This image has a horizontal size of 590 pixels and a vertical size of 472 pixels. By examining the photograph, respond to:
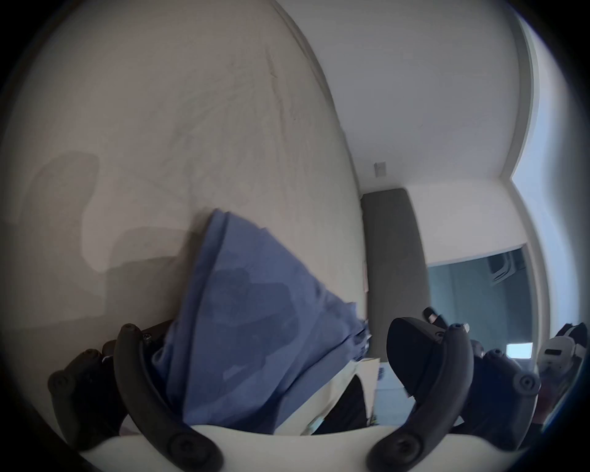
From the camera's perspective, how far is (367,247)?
1.37 meters

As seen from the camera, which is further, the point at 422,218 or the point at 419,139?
the point at 422,218

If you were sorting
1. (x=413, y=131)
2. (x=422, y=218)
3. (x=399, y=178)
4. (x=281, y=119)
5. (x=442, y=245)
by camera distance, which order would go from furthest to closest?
1. (x=399, y=178)
2. (x=422, y=218)
3. (x=442, y=245)
4. (x=413, y=131)
5. (x=281, y=119)

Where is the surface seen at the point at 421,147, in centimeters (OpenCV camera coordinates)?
(109.2, -77.0, 112.1)

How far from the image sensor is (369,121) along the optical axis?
3.474 feet

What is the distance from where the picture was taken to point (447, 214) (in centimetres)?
120.5

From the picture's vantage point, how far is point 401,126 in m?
1.02

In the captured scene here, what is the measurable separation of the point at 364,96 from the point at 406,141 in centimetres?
53.8

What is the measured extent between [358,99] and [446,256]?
138.9 cm

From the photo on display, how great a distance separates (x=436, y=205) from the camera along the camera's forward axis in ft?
4.24

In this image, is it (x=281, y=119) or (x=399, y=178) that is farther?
(x=399, y=178)

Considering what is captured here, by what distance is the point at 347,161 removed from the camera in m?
1.04

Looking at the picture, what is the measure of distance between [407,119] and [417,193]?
75.7cm

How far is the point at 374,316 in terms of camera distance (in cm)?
108.9

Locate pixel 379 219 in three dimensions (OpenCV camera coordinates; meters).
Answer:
(0.751, -0.153, 1.436)

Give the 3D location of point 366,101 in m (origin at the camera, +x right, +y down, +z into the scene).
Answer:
(0.502, -0.952, 0.917)

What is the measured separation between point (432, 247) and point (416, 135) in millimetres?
941

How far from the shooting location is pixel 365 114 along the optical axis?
3.319 feet

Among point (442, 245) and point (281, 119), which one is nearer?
point (281, 119)

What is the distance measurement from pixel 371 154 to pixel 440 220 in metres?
0.87

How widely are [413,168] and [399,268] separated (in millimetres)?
966

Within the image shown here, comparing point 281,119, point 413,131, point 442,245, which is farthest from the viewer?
point 442,245

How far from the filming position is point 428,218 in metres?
1.28
